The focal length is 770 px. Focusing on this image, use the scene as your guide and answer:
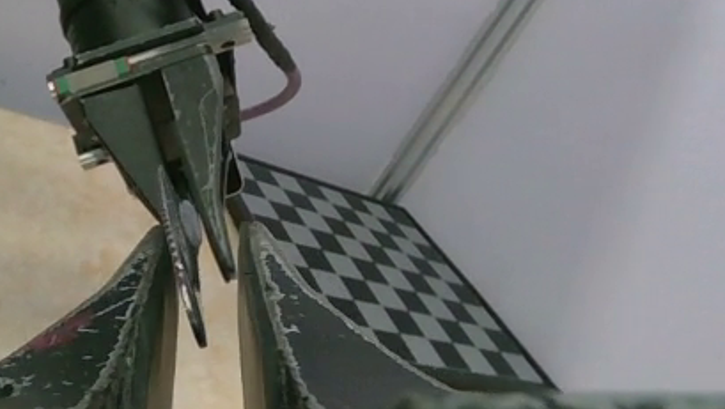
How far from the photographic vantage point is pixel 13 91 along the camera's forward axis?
0.724 m

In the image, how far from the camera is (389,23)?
2.909ft

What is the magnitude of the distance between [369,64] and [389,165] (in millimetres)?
163

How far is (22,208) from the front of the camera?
0.575 metres

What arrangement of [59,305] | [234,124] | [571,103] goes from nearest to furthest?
[234,124] < [59,305] < [571,103]

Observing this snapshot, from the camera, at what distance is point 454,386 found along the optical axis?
704 millimetres

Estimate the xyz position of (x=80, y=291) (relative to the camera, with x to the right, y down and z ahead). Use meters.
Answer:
(-0.204, 0.064, 0.539)

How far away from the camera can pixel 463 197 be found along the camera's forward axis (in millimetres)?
970

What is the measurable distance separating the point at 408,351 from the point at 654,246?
0.861 ft

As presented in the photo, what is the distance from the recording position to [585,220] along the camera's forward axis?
2.764ft

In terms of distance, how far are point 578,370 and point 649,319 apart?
0.293 feet

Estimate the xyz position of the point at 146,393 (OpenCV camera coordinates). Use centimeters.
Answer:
(-2.5, 2.2, 8.7)

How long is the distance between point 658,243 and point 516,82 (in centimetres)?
26.0

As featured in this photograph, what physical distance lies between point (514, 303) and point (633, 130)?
0.728ft

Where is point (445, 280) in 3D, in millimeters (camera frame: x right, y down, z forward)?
(88, 83, 893)

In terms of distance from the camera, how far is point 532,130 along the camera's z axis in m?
0.914

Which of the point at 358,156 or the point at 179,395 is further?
the point at 358,156

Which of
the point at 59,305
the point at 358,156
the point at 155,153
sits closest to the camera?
the point at 155,153

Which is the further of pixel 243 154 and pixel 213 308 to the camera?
pixel 243 154

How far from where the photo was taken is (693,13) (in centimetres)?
80.2

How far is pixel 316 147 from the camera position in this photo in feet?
3.110

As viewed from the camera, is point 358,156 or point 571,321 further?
point 358,156

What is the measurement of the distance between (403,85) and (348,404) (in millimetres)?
896
